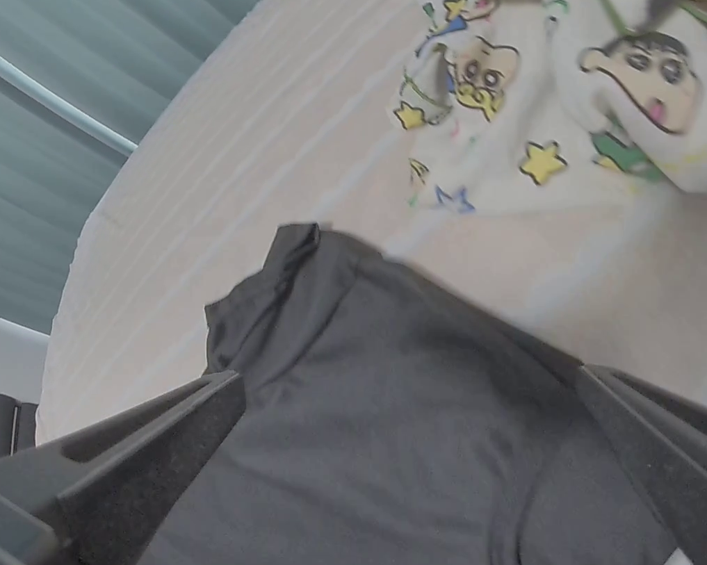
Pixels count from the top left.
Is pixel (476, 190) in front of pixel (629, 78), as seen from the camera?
No
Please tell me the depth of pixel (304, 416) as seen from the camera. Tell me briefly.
209 millimetres from the camera.
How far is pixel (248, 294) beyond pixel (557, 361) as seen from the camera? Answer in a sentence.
Pixel (248, 294) sits 132 millimetres further back.
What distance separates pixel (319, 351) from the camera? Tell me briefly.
Roughly 210 millimetres.
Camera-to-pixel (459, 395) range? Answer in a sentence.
It's about 150 millimetres away.
